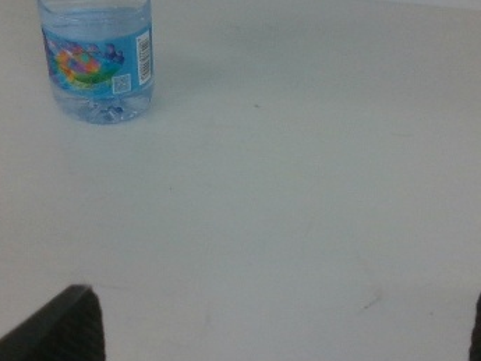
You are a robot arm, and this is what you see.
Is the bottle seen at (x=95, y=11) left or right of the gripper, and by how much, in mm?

left by 101 mm

